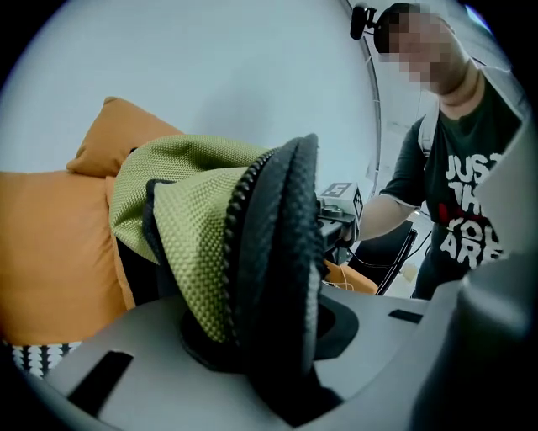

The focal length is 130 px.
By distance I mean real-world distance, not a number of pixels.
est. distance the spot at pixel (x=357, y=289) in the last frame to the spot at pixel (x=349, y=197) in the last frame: 73.2 centimetres
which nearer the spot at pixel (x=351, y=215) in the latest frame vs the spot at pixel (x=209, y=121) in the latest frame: The spot at pixel (x=351, y=215) in the latest frame
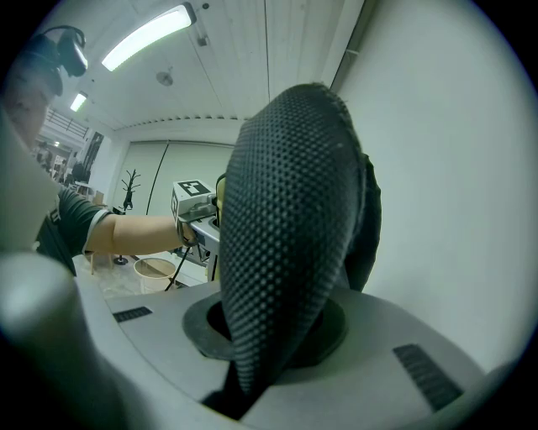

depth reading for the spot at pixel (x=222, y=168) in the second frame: 197.5 centimetres
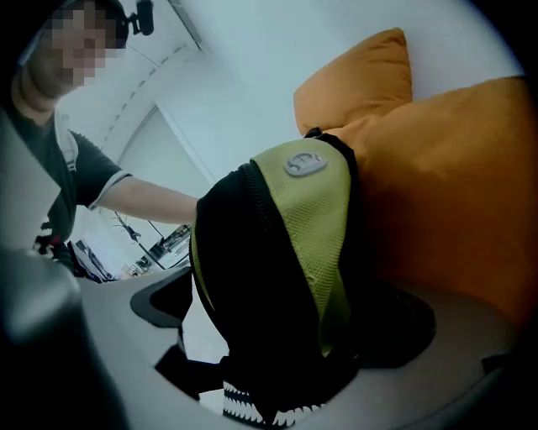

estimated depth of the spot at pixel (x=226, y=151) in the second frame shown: 202.1 centimetres
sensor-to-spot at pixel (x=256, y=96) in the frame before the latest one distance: 151.1 centimetres
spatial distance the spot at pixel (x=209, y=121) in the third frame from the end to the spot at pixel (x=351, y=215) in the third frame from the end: 43.2 centimetres
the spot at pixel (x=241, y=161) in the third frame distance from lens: 158.2 centimetres
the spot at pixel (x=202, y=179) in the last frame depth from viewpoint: 173.4 centimetres
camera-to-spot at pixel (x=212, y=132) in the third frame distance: 138.8 centimetres
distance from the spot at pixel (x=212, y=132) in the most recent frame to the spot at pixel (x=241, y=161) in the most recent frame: 53.6 centimetres
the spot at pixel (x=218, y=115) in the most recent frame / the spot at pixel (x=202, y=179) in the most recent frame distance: 91.9 centimetres
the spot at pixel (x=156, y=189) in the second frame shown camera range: 207.5 centimetres
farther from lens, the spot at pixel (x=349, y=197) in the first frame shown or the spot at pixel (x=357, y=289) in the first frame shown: The spot at pixel (x=357, y=289) in the first frame shown
